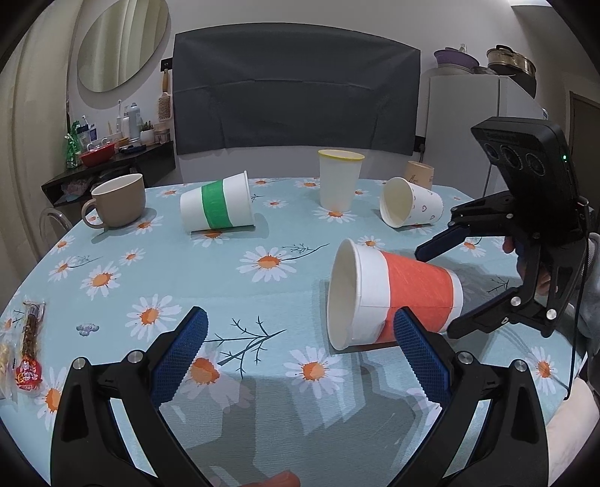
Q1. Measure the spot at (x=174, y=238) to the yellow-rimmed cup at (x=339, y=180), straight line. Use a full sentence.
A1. Between the spot at (x=174, y=238) and the yellow-rimmed cup at (x=339, y=180), the distance is 24.6 cm.

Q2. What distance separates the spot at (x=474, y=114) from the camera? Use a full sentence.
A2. The spot at (x=474, y=114) sits 61.9 cm from the camera.

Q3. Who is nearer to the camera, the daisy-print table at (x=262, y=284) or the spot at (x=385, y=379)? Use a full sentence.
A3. Of the daisy-print table at (x=262, y=284) and the spot at (x=385, y=379), the camera is closer to the spot at (x=385, y=379).

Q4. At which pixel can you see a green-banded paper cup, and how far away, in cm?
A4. (x=215, y=206), 25.9 cm

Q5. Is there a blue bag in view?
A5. no

